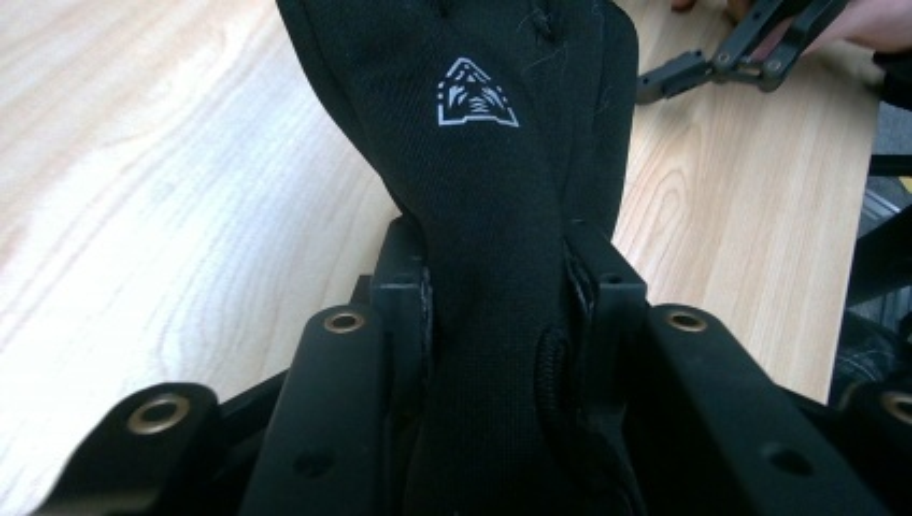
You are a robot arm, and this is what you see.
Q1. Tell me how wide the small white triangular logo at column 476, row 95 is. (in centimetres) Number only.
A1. 1.4

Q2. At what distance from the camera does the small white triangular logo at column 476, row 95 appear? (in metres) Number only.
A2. 0.096

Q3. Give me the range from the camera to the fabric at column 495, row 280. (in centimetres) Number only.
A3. 8.8

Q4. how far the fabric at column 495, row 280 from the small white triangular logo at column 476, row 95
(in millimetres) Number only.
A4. 39

